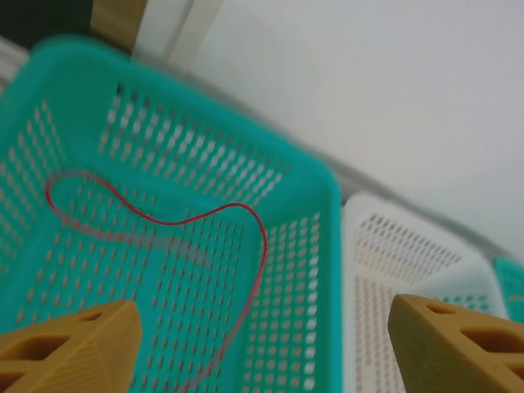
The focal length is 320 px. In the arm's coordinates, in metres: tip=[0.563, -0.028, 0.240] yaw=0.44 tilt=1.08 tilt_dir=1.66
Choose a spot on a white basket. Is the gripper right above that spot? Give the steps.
White basket: at (397, 253)
Going straight down, the gripper lands at: (117, 349)
Gap right in the image ~ 0.297 m
Gap up in the image ~ 0.118 m
Image right, in the arm's axes = (cos(yaw), sin(yaw)) = (cos(0.44), sin(0.44)) = (0.905, 0.426)
Image up, in the arm's axes = (-sin(yaw), cos(yaw)) = (-0.426, 0.905)
Move = gap right * image right + gap up * image up = 0.297 * (0.905, 0.426) + 0.118 * (-0.426, 0.905) = (0.219, 0.233) m
Goal = tip + move = (0.563, -0.028) + (0.219, 0.233) = (0.782, 0.205) m
Distance to move = sqrt(0.219**2 + 0.233**2) = 0.320 m
Lined up (within 0.02 m)? 0.320 >= 0.02, so no
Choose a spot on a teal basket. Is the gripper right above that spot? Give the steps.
Teal basket: at (83, 106)
Going straight down, the gripper lands at: (117, 349)
Gap right in the image ~ -0.073 m
Gap up in the image ~ 0.156 m
Image right, in the arm's axes = (cos(yaw), sin(yaw)) = (cos(0.44), sin(0.44)) = (0.905, 0.426)
Image up, in the arm's axes = (-sin(yaw), cos(yaw)) = (-0.426, 0.905)
Move = gap right * image right + gap up * image up = -0.073 * (0.905, 0.426) + 0.156 * (-0.426, 0.905) = (-0.133, 0.110) m
Goal = tip + move = (0.563, -0.028) + (-0.133, 0.110) = (0.430, 0.082) m
Distance to move = sqrt((-0.133)**2 + 0.110**2) = 0.173 m
Lined up (within 0.02 m)? 0.173 >= 0.02, so no
